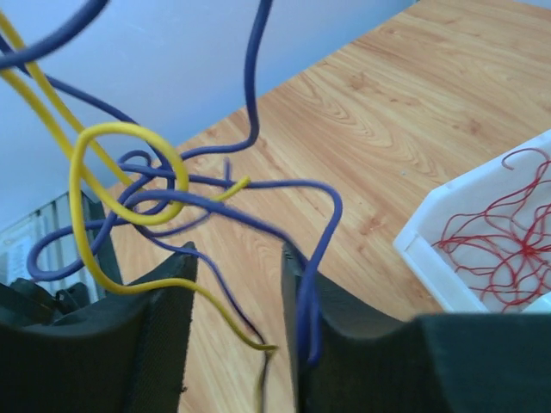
Q: Estimate how far from the lens the surface at column 406, row 53 is. Answer in a sentence.
A: The camera is 58.1 cm from the surface at column 406, row 53.
Q: Estimate the camera's range to the surface at column 332, row 40. Tell me briefly.
A: Around 66.6 cm.
Q: Is distance camera to the surface at column 168, row 16 smaller than 23 cm? Write 1 for yes and 0 for no.
A: 0
Q: How much more distant than the surface at column 342, row 280 is the surface at column 21, row 240? Tell me briefly.
A: 18.3 cm more distance.
Q: Of the two, the surface at column 3, row 110 and the surface at column 331, row 65, which is closest to the camera? Answer in a sentence.
A: That would be the surface at column 3, row 110.
Q: Please compute the straight-line distance between the surface at column 342, row 280 and the surface at column 332, row 40. Answer in a sentence.
A: I get 47.0 cm.
Q: How distant is the surface at column 168, row 16 from the surface at column 3, row 110? Tell me briefly.
A: Best guess: 26.8 cm.
Q: Could you tell me how far apart the surface at column 406, row 53 and the surface at column 331, row 65 really are? Tell me briefly.
A: Around 11.7 cm, point to point.
